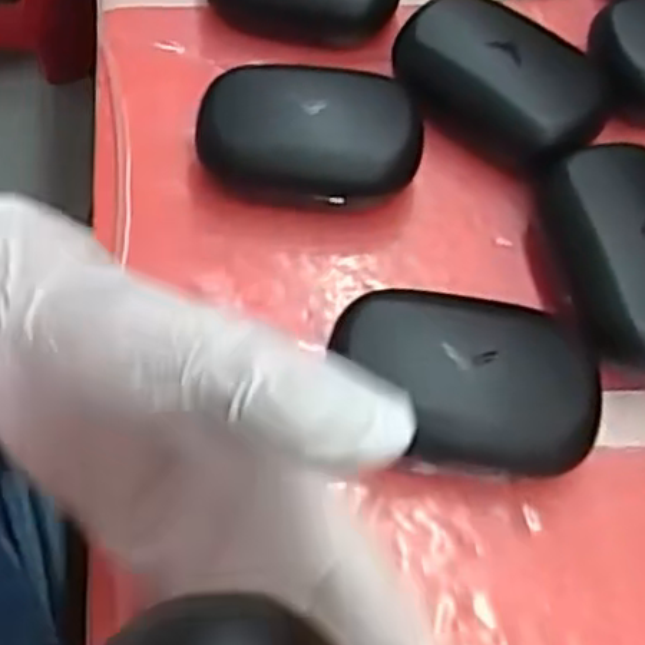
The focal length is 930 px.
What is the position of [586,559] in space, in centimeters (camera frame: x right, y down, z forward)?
(8.1, 7.3, 32.0)

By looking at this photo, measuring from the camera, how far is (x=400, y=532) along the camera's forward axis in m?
0.319

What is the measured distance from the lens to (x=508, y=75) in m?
0.360

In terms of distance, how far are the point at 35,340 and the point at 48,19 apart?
1.138 meters

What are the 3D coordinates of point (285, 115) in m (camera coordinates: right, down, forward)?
(-0.014, -0.078, 0.342)

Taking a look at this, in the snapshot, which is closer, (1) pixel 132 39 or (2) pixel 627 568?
(2) pixel 627 568

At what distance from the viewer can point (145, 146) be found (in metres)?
0.385

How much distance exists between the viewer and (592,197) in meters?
0.339

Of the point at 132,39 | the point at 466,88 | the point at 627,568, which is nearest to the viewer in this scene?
the point at 627,568

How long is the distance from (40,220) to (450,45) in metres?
0.192

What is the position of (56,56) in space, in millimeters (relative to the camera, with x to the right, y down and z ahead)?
(-374, -374, 1238)

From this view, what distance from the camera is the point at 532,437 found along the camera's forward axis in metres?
0.304

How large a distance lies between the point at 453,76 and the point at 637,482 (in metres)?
0.160

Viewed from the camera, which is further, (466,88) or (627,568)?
(466,88)

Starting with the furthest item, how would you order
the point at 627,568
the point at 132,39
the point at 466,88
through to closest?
the point at 132,39, the point at 466,88, the point at 627,568

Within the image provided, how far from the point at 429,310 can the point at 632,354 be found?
0.072 metres

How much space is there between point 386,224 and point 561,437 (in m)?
0.110

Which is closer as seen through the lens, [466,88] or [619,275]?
[619,275]

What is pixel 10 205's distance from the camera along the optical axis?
24.3 cm

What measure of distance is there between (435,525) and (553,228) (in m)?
0.115

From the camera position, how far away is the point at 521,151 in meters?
0.366

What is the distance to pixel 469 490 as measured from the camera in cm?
32.3

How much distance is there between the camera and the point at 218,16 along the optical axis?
40.5 cm
